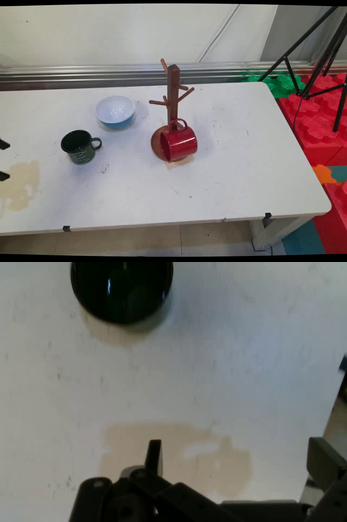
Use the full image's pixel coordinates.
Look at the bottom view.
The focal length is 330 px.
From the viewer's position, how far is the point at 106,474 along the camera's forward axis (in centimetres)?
37.4

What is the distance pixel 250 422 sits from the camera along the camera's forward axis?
361 mm

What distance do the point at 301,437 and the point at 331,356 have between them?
9.2cm

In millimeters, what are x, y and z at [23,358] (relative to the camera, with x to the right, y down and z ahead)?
(-175, -39, 384)

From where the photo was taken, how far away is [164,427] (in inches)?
14.55

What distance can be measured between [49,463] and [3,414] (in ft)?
0.264

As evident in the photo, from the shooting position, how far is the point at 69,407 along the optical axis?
37.9cm

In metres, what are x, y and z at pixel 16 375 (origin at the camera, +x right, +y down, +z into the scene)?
(-0.183, -0.019, 0.385)

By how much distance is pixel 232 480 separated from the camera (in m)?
0.362

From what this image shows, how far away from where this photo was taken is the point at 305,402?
0.355 metres

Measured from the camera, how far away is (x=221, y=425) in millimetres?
364

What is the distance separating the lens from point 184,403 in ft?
1.205

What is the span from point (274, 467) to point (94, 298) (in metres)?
0.259

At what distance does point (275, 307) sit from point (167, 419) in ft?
0.556
